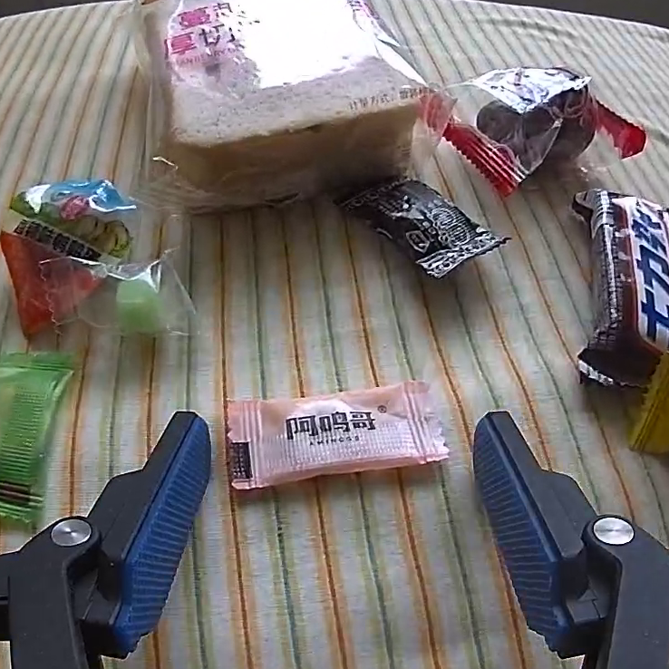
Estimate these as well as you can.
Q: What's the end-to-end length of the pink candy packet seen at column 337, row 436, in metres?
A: 0.050 m
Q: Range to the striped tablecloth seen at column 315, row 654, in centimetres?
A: 9.4 cm
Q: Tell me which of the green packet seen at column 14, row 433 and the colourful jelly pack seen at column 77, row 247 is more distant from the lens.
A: the colourful jelly pack
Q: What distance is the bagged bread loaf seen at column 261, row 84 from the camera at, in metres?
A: 0.161 m
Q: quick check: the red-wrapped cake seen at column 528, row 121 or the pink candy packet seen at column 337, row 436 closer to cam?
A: the pink candy packet
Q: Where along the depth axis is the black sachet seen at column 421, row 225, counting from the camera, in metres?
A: 0.161 m
